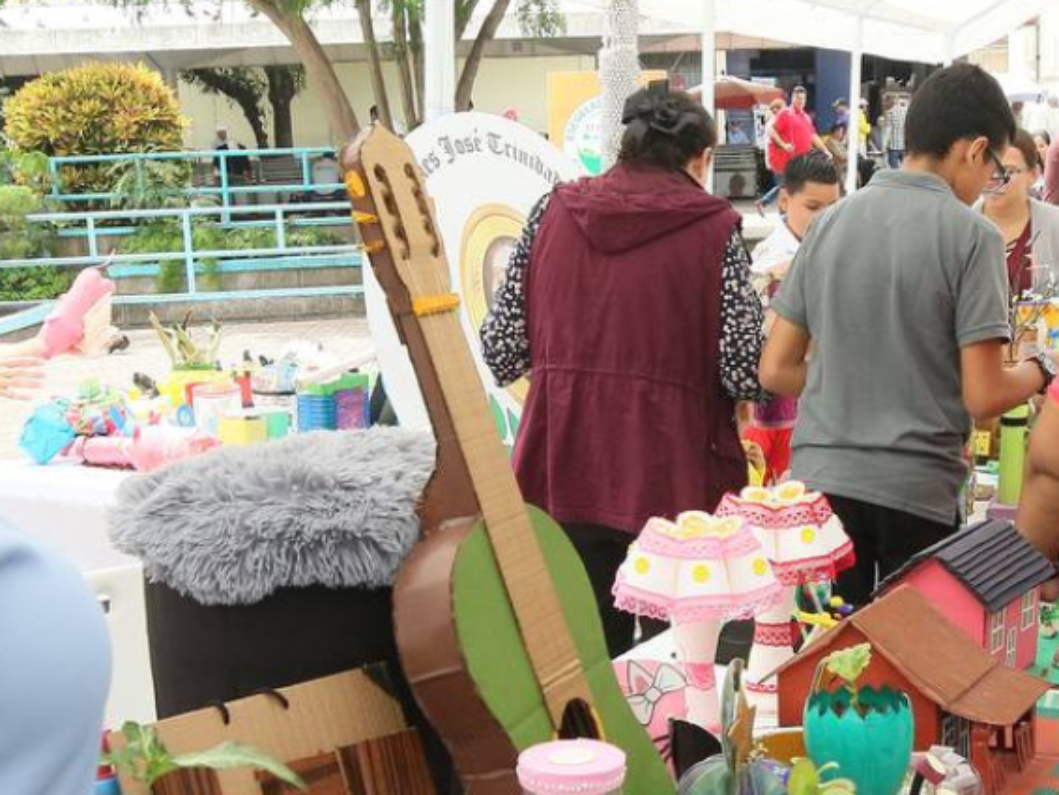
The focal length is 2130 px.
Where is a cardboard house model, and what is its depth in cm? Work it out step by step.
Location: (930, 679)
Endpoints: (820, 633), (1031, 724)
Span in the image = sqrt((1031 - 820)^2 + (724 - 633)^2) = 230 px
Real span ≈ 30.0 cm
Depth = focal length * real span / span in the image = 2130 * 30.0 / 230 = 277.8 cm
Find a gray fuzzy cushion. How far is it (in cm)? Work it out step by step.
Location: (275, 515)
Endpoints: (113, 541), (421, 489)
Span in the image = sqrt((421 - 113)^2 + (541 - 489)^2) = 312 px
Real span ≈ 32.5 cm
Depth = focal length * real span / span in the image = 2130 * 32.5 / 312 = 221.9 cm
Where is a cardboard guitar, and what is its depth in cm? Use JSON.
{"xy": [487, 550], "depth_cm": 221.9}
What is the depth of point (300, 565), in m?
2.194
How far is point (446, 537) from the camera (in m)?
2.210
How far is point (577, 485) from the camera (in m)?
4.157
